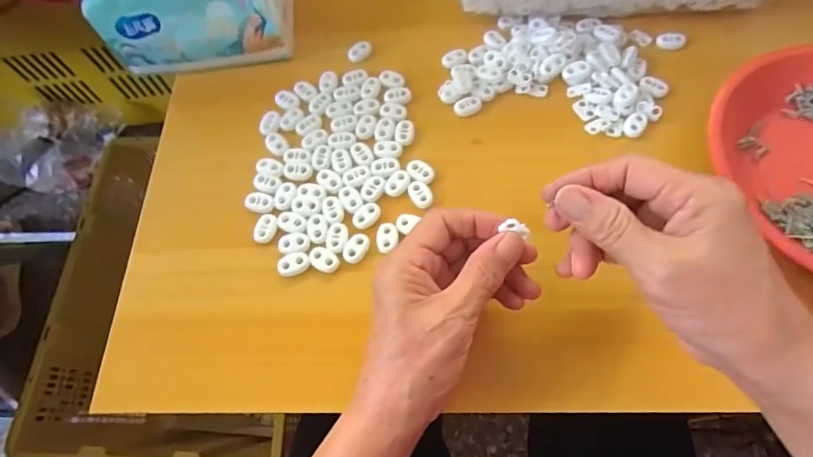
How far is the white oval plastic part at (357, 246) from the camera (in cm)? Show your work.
Endpoints: (365, 234), (346, 262)
True size ~ 2.4 cm
Apparent size = sqrt((365 - 346)**2 + (262 - 234)**2) = 34 px
Focal length ~ 450 px
Distance = focal length * true size / apparent size = 450 * 2.4 / 34 = 31.8 cm
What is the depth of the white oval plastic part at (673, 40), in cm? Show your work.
Endpoints: (655, 41), (686, 41)
True size ~ 2.7 cm
Apparent size = 686 - 655 = 31 px
Distance = focal length * true size / apparent size = 450 * 2.7 / 31 = 39.2 cm
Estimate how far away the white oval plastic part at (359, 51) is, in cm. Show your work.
Endpoints: (347, 51), (372, 51)
True size ~ 2.2 cm
Apparent size = 372 - 347 = 25 px
Distance = focal length * true size / apparent size = 450 * 2.2 / 25 = 39.6 cm
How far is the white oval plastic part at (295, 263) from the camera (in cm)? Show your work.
Endpoints: (277, 264), (310, 264)
True size ~ 2.3 cm
Apparent size = 310 - 277 = 33 px
Distance = focal length * true size / apparent size = 450 * 2.3 / 33 = 31.4 cm
